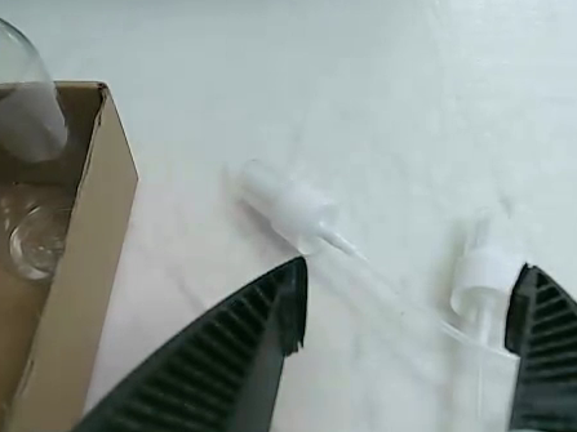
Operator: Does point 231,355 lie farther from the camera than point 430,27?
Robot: no
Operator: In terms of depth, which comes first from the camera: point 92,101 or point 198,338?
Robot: point 198,338
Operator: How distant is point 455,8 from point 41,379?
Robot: 252 millimetres
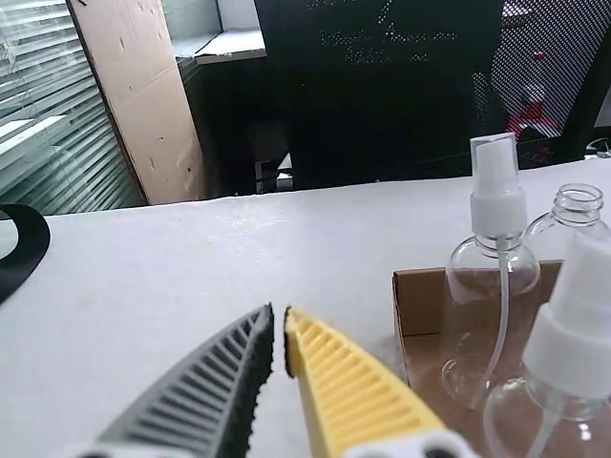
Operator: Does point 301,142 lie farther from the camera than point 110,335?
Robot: yes
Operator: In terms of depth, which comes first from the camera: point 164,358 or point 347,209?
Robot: point 164,358
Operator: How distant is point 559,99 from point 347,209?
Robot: 399 millimetres
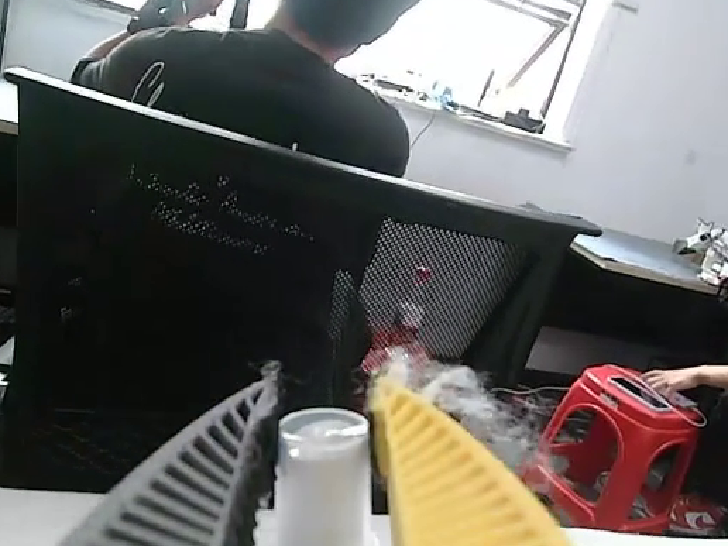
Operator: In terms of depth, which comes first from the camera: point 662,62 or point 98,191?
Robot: point 98,191
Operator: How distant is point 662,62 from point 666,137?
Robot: 261 millimetres
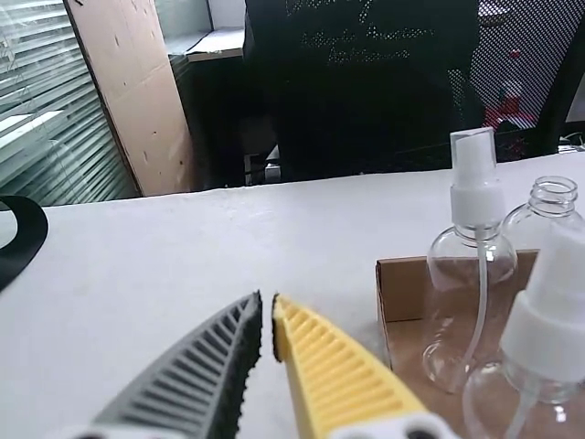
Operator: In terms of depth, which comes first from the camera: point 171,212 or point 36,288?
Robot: point 36,288
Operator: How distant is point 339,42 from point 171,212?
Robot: 315 millimetres
